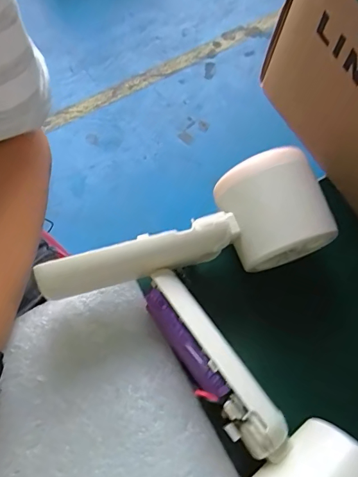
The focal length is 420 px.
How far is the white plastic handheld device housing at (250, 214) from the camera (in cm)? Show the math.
Endpoints: (47, 300), (317, 178)
Actual span ≈ 16.9 cm
Span in pixels = √((317 − 47)² + (300 − 178)²) = 296 px
Depth = focal length × actual span ÷ span in pixels = 420 × 16.9 ÷ 296 = 24.0 cm
